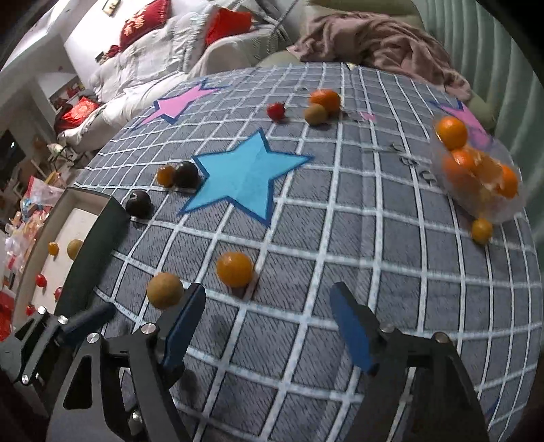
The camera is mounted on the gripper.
The camera sees point <234, 138> at a depth of 22.7 cm.
Judging by eye, point <309, 146> is 19.6 cm from the camera.
Looking through the camera, point <310, 241> is about 14.2 cm away.
Point <322, 148> is at a depth of 19.1 cm.
In this image, the depth of point <320, 288> is roughly 12.4 cm.
Looking through the camera, point <274, 257> is about 14.1 cm away.
From the lens, point <290, 135> is about 21.0 cm away.
